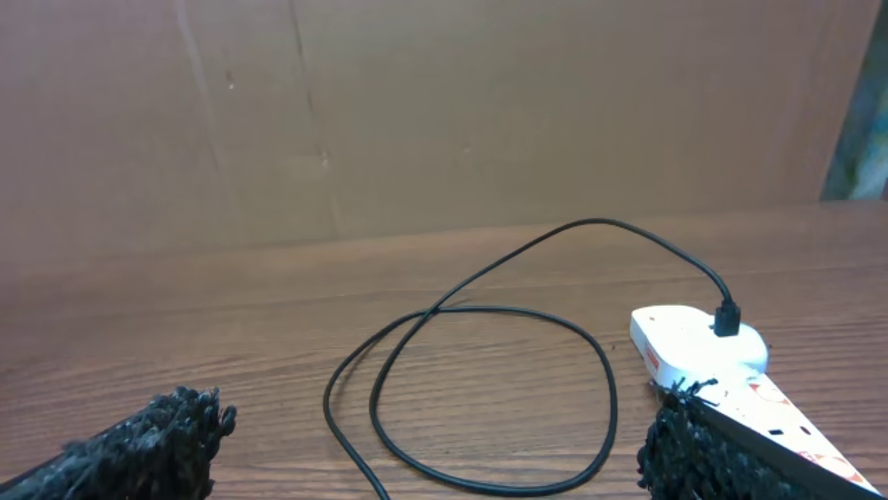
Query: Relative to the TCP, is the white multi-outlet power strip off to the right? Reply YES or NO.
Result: YES
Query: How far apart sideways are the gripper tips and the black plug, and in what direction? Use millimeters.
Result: 186 to the right
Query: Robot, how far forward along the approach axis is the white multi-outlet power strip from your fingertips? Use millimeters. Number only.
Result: 163
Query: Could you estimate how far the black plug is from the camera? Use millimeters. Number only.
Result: 291
